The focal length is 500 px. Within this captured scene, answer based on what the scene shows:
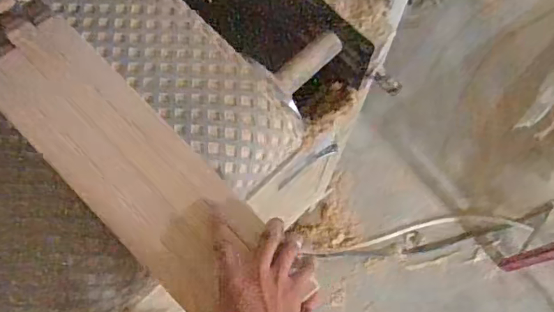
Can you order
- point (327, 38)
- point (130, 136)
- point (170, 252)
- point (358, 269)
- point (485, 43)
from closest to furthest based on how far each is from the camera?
point (170, 252), point (130, 136), point (327, 38), point (358, 269), point (485, 43)

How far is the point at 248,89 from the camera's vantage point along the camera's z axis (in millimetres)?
592

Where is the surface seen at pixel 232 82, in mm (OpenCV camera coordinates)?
(-51, -82, 592)

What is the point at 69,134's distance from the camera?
54.7 cm

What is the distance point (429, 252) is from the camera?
1470 millimetres

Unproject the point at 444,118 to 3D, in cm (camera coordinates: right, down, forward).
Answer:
(50.5, -10.7, 153.9)

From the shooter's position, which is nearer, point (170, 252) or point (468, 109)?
point (170, 252)

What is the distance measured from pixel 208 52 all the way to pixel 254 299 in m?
0.304

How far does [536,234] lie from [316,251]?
1.966 feet

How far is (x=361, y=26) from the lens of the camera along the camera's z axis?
64.5 cm

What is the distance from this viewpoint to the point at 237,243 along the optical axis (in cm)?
48.1

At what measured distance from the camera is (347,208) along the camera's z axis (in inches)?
58.27

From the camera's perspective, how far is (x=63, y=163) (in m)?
0.531

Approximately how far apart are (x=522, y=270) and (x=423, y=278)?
0.289 metres

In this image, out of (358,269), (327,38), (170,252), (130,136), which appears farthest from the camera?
(358,269)

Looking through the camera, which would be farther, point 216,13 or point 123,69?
point 216,13

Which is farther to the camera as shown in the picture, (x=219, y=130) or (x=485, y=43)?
(x=485, y=43)

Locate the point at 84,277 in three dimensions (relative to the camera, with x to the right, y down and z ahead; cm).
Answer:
(-21.3, 13.5, 53.8)

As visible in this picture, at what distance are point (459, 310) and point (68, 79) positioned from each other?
128.2 cm

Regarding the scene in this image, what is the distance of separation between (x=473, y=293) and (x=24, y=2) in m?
1.339

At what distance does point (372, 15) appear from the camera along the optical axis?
0.642m

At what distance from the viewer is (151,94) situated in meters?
0.587

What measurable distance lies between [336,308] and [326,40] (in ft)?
2.865
